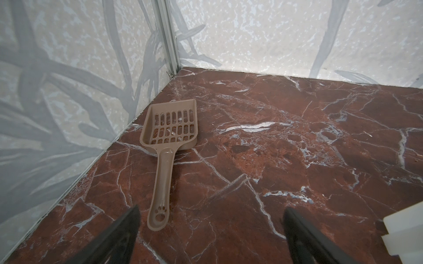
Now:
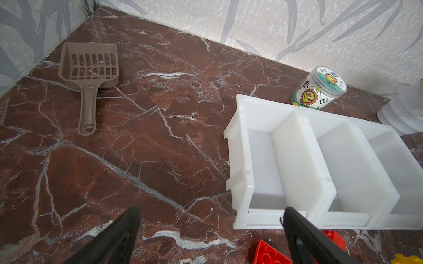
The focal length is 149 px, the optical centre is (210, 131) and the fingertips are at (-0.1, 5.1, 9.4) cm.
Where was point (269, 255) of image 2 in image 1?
out of view
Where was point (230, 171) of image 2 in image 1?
out of view
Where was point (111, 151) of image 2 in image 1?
[184, 258]
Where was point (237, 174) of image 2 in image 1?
out of view
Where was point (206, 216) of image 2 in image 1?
out of view
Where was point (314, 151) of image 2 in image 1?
out of view
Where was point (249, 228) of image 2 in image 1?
out of view
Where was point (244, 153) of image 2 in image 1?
out of view
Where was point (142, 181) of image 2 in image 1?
out of view
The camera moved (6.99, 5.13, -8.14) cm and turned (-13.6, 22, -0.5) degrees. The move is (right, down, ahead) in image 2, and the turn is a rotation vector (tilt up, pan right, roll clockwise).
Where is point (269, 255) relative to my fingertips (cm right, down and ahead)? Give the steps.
In image 1: out of view, so can't triangulate
Estimated depth ≈ 20.5 cm
Right of the camera ≈ 8.1 cm
Down from the camera ≈ 16.0 cm
Offset = (right, down, depth) − fingertips = (8.1, 16.0, 20.5) − (-0.1, 5.1, 9.4) = (8.2, 10.9, 11.1) cm
Is that point where the fingertips would close? no
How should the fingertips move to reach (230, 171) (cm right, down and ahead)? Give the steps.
In image 1: out of view, so can't triangulate
Estimated depth ≈ 25.8 cm
Right of the camera ≈ 3.5 cm
Down from the camera ≈ 6.5 cm
Offset = (right, down, depth) − fingertips = (3.5, 6.5, 25.8) − (-0.1, 5.1, 9.4) = (3.6, 1.4, 16.4) cm
Is that point where the fingertips would close? no
